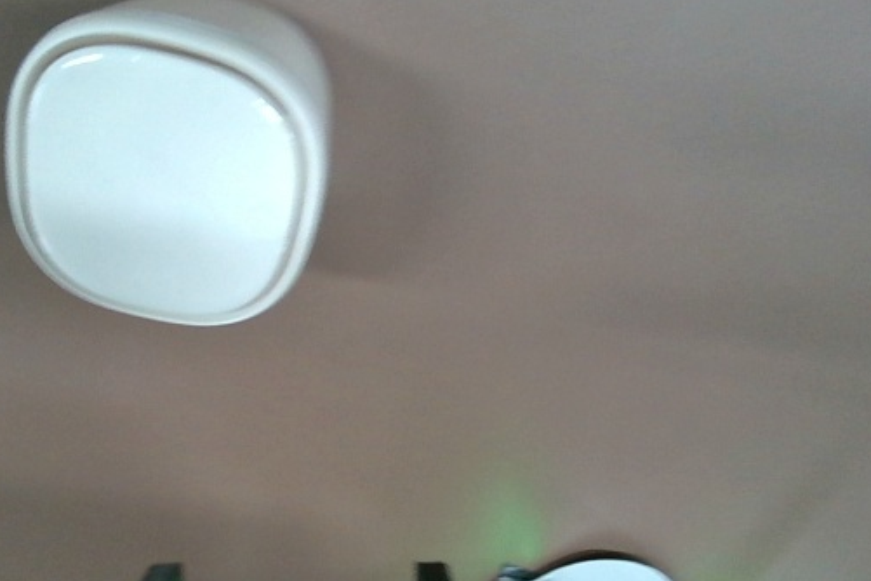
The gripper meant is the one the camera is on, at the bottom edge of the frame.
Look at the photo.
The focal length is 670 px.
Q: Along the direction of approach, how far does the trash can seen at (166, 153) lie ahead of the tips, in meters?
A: Something like 0.131 m.
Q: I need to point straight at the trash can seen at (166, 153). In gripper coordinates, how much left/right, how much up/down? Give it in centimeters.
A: It's 6.4 cm left and 11.5 cm up.
